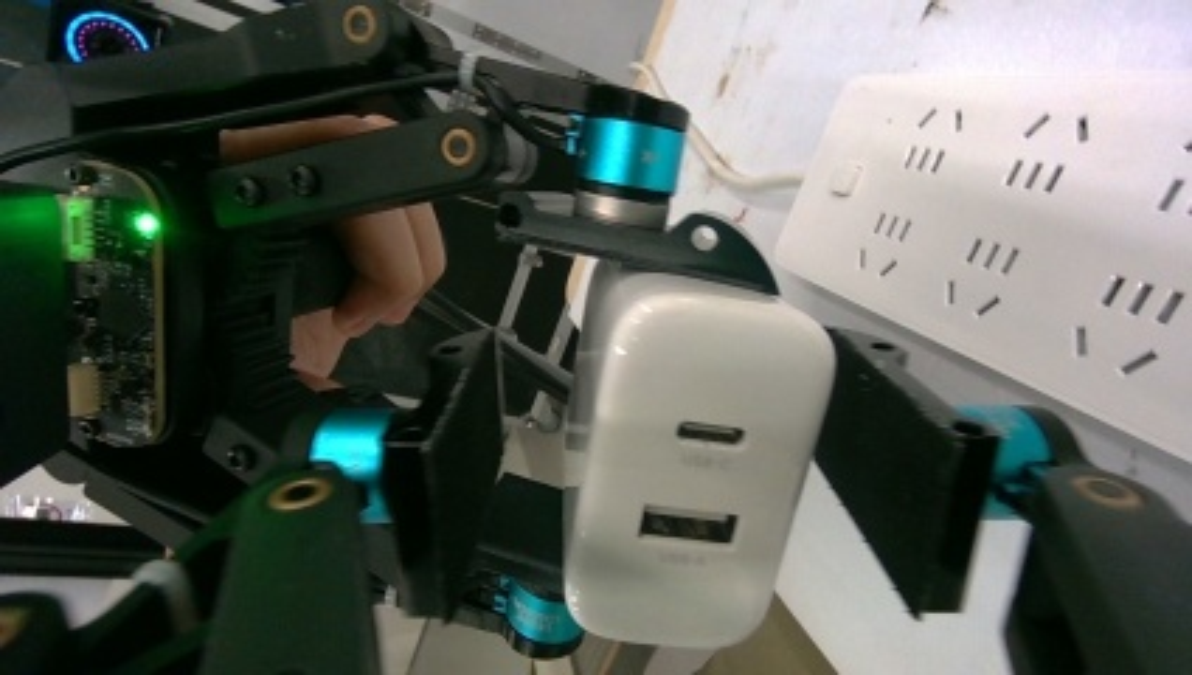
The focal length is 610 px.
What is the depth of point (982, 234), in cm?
18.8
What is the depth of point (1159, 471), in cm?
15.9
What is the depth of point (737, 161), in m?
0.377
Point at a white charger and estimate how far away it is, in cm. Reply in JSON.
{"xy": [695, 471], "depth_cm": 6.3}
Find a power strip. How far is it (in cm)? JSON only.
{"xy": [1013, 212], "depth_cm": 18.0}
